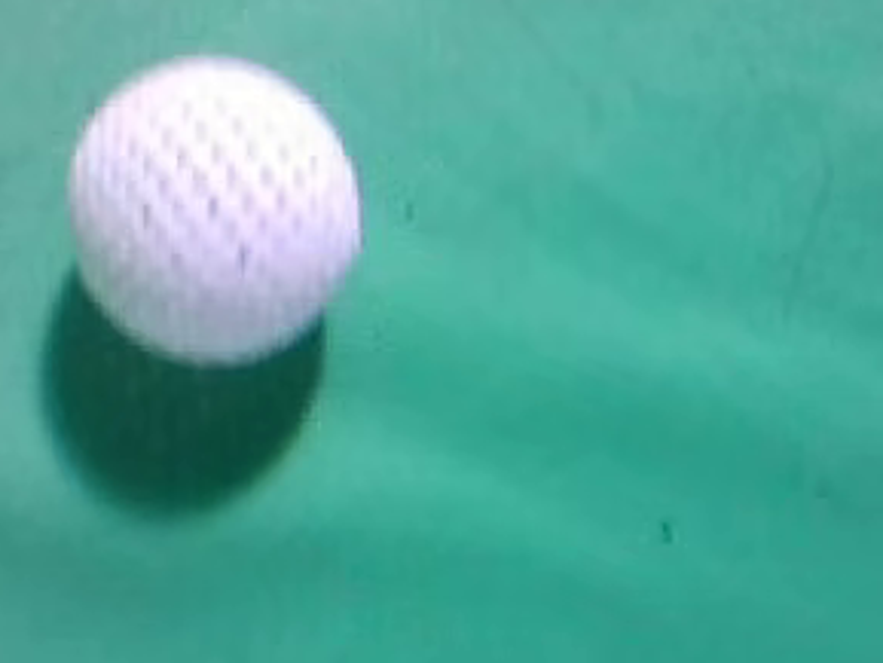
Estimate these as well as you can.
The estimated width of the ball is 3.8cm.
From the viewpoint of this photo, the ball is 19.0cm away.
